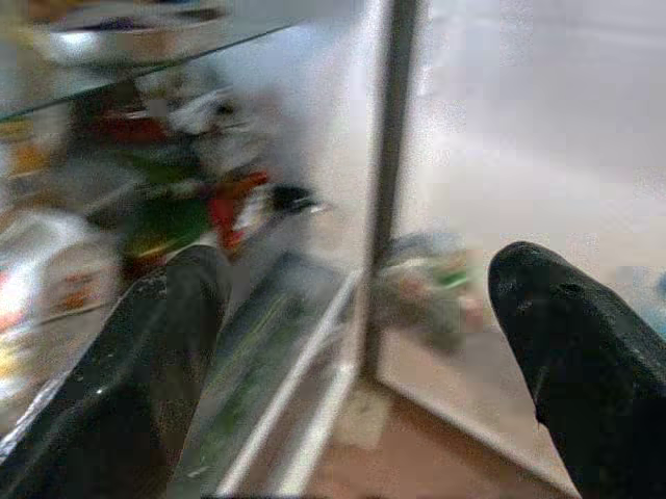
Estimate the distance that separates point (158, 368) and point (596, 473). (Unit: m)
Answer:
~0.070m
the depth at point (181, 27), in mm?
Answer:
~330mm
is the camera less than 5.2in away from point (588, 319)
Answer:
Yes
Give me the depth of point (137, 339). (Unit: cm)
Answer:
~6.2cm
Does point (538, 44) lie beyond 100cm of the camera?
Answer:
No
